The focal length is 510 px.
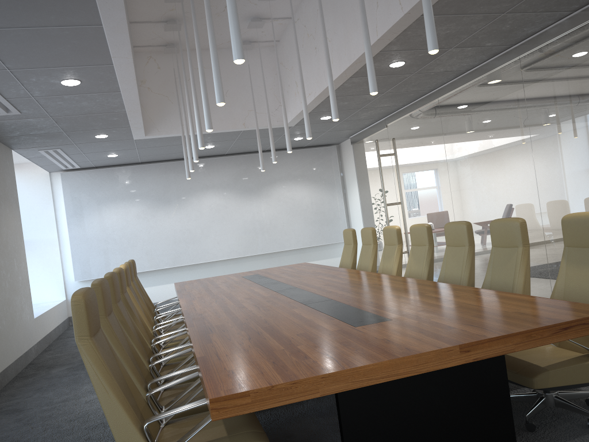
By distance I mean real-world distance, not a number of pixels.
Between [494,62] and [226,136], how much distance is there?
5197mm

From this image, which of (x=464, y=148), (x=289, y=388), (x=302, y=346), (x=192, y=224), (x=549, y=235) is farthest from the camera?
(x=192, y=224)

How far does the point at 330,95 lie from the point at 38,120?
14.1ft

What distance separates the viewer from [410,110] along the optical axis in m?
9.37

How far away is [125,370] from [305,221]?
9.81 metres

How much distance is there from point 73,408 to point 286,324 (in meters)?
3.03

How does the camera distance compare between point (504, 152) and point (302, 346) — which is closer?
point (302, 346)

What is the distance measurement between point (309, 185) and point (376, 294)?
338 inches

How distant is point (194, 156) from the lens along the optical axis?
6.94 meters

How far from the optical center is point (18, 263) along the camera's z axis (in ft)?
26.8

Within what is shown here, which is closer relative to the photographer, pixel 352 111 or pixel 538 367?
pixel 538 367

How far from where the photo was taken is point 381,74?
710cm

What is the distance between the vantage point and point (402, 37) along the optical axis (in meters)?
5.69

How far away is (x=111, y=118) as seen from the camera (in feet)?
24.7

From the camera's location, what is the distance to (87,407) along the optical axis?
5.31 m

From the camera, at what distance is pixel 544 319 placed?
2.85 m

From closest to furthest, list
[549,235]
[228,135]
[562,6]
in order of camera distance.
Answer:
[562,6] < [549,235] < [228,135]

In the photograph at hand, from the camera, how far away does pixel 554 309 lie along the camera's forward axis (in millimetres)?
3035

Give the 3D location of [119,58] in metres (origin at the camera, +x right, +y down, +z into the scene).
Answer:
(-1.76, -1.63, 5.14)

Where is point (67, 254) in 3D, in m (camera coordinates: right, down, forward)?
(-5.17, 0.77, 11.60)

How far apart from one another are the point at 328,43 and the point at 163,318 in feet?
15.5

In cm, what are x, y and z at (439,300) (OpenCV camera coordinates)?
(109, 59, 384)

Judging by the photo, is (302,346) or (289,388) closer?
(289,388)
